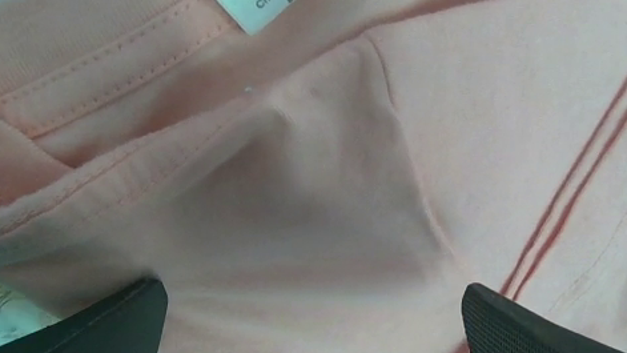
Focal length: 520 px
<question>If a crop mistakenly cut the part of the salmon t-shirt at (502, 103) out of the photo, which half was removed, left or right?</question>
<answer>Right</answer>
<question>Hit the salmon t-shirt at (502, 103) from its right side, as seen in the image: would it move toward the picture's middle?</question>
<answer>Yes</answer>
